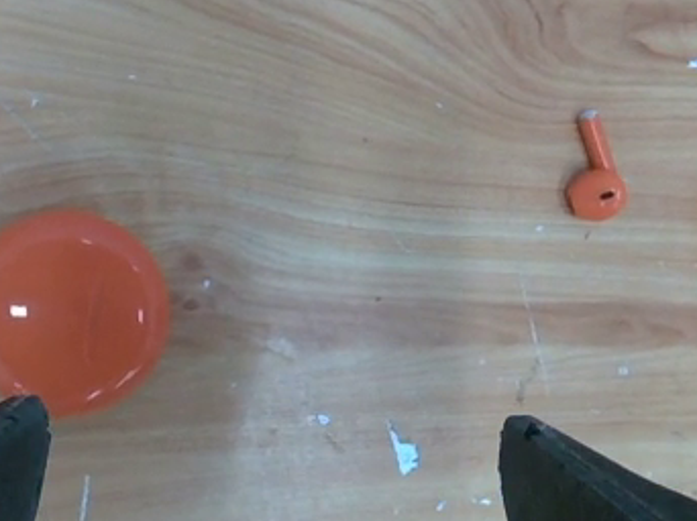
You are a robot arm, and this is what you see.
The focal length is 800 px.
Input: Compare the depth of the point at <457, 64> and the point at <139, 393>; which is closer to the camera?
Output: The point at <139, 393> is closest.
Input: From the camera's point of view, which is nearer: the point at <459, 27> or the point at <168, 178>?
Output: The point at <168, 178>, by the look of it.
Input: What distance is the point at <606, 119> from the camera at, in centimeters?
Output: Its depth is about 26.1 centimetres.
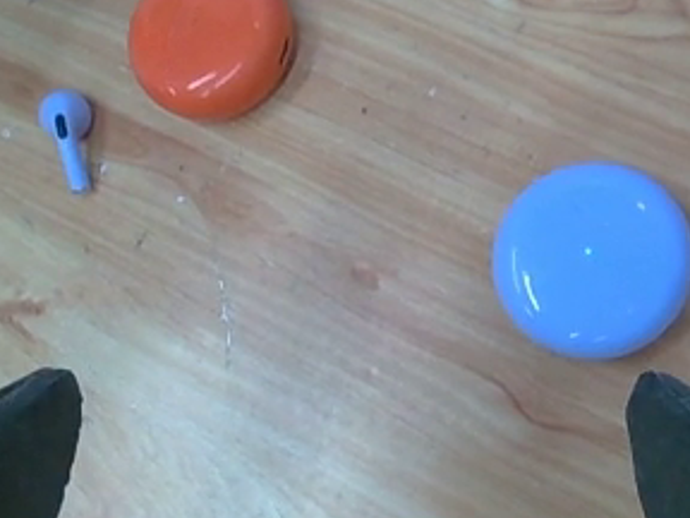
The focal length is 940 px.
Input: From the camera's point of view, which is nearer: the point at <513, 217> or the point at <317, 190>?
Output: The point at <513, 217>, by the look of it.
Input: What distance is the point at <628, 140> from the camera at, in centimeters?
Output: Its depth is about 24.7 centimetres.
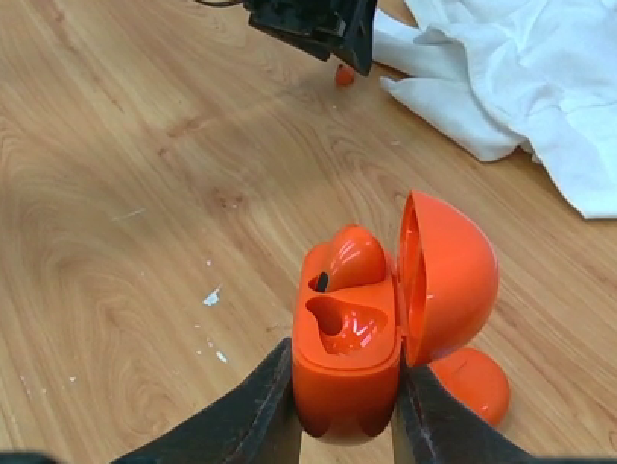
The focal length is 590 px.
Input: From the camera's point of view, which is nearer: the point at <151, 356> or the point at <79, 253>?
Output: The point at <151, 356>, by the look of it.
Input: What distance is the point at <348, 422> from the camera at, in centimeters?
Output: Its depth is about 10.7 centimetres.
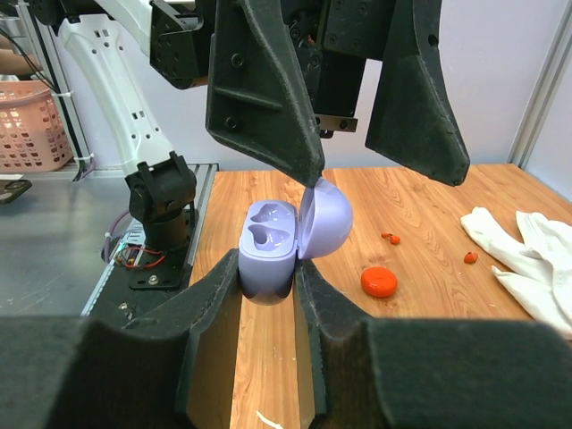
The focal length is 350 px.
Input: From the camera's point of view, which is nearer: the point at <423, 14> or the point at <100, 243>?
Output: The point at <423, 14>, by the look of it.
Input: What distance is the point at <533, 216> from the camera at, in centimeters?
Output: Its depth is about 55.8 centimetres.
